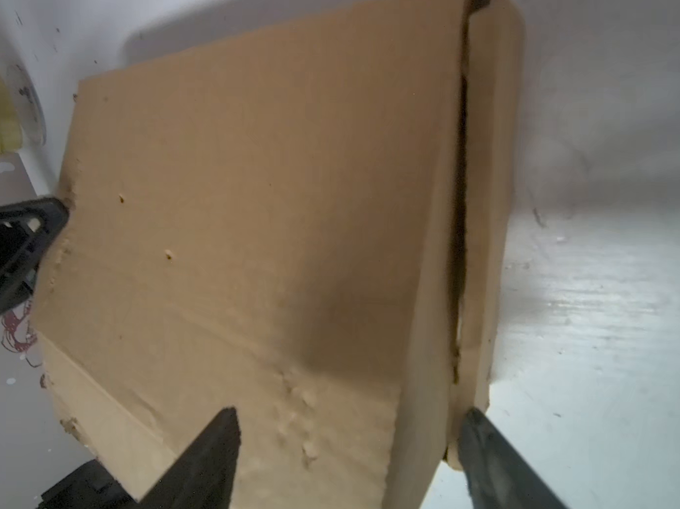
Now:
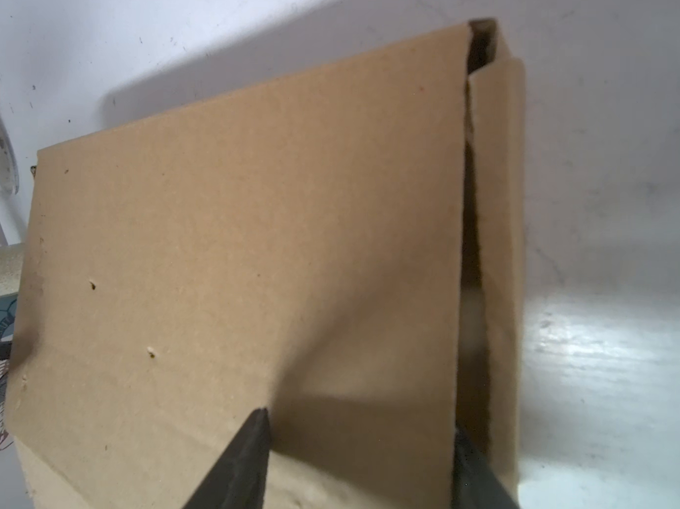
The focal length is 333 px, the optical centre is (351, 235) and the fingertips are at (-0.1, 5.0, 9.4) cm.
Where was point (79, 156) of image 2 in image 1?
[118, 85]
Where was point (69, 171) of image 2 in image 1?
[107, 98]
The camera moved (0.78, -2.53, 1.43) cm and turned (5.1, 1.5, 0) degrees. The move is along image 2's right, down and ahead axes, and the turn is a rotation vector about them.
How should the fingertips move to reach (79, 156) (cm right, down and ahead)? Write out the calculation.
Match in image 1: (118, 85)
Lens distortion: small, but non-square pixels can throw off triangulation
Depth by eye ≈ 17.7 cm
Right of the camera ≈ -14.5 cm
Down from the camera ≈ -3.9 cm
From the fingertips = (right, down, depth) - fingertips = (-14.5, -3.9, 17.7) - (-0.1, 5.0, 9.4) = (-14.4, -8.9, 8.3) cm
Between the fingers? no
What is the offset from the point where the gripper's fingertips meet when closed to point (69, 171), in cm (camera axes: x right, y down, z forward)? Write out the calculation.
Match in image 1: (107, 98)
Lens distortion: small, but non-square pixels can throw off triangulation
Depth by eye ≈ 18.4 cm
Right of the camera ≈ -15.7 cm
Down from the camera ≈ -3.4 cm
From the fingertips = (right, down, depth) - fingertips = (-15.7, -3.4, 18.4) - (-0.1, 5.0, 9.4) = (-15.6, -8.4, 9.0) cm
Between the fingers? no
